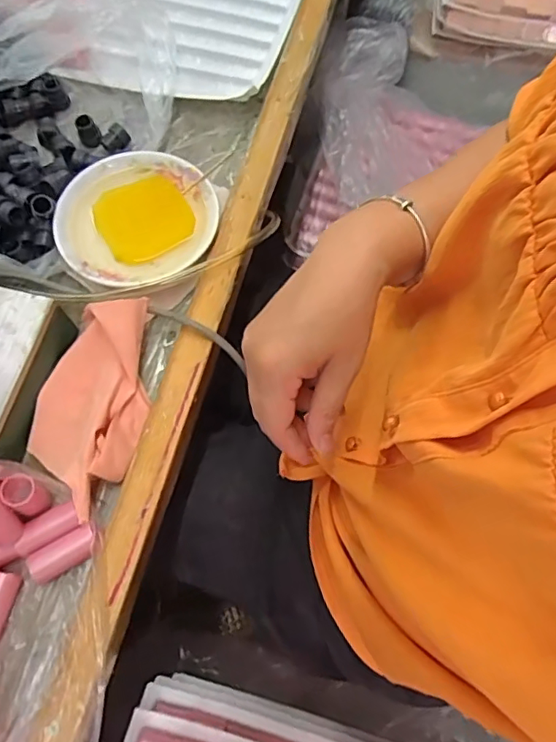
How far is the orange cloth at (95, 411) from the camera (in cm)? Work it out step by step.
Edges: (146, 300), (73, 503)
Real span ≈ 15.8 cm
Span in pixels = √((146 − 73)² + (503 − 300)²) = 216 px
Focal length ≈ 550 px
Distance = focal length × real span / span in pixels = 550 × 15.8 / 216 = 40.2 cm
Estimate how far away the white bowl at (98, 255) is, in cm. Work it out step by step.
Edges: (52, 221), (219, 221)
Real span ≈ 14.3 cm
Span in pixels = 219 − 52 = 167 px
Distance = focal length × real span / span in pixels = 550 × 14.3 / 167 = 47.1 cm
